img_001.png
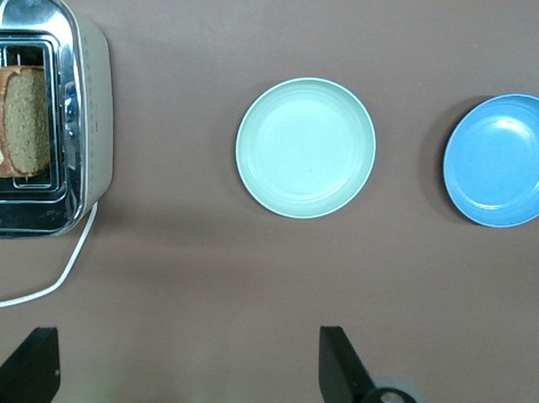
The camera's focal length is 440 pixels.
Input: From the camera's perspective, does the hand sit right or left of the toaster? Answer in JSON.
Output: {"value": "right"}
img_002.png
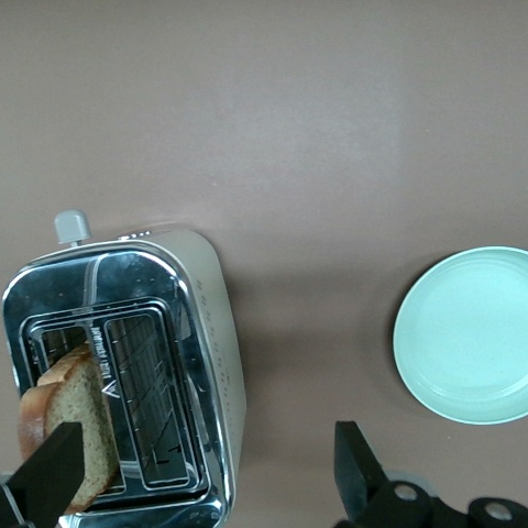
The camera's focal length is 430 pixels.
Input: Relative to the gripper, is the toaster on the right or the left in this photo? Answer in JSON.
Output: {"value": "left"}
